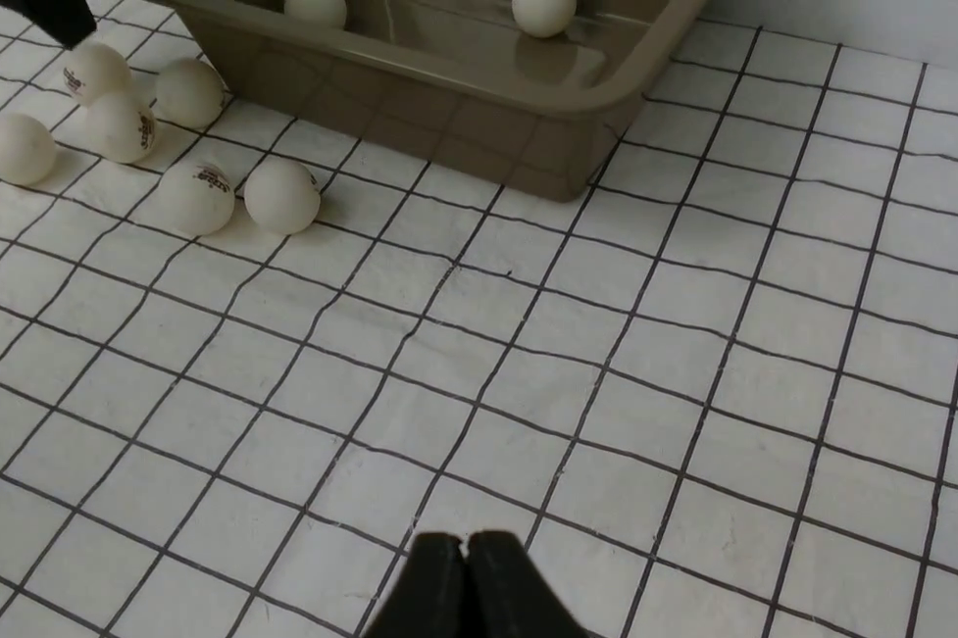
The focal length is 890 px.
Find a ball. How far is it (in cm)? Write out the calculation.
Location: (20, 150)
Opposite edges: (7, 181), (29, 116)
Span in pixels = √((29 - 7)² + (181 - 116)²) = 69 px
True span ≈ 4.2 cm
Distance = focal length · true span / span in pixels = 890 · 4.2 / 69 = 54.2 cm
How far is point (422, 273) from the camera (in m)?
0.48
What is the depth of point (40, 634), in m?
0.38
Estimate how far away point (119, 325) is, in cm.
47.7
